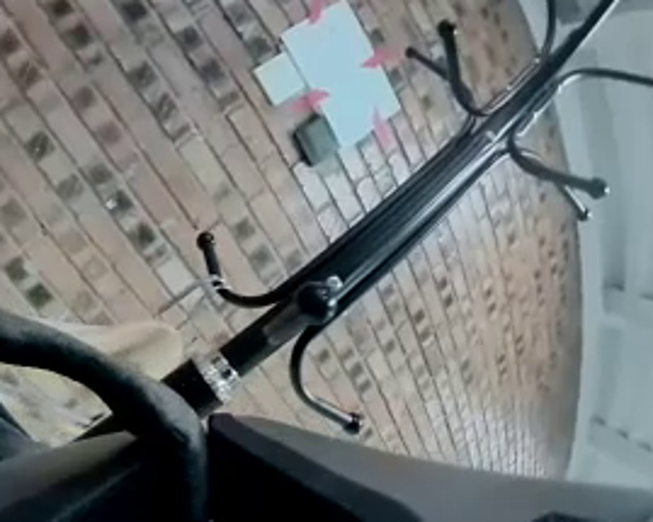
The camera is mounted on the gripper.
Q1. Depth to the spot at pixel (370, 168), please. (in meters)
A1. 0.943 meters

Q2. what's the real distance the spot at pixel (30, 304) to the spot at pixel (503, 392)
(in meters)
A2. 1.797 meters

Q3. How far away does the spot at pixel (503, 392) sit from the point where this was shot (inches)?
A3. 64.1 inches

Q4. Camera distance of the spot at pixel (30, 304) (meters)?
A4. 0.558 meters

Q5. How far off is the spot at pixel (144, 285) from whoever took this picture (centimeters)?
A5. 68.8 centimeters

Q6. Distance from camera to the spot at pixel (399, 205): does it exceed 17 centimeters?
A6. Yes

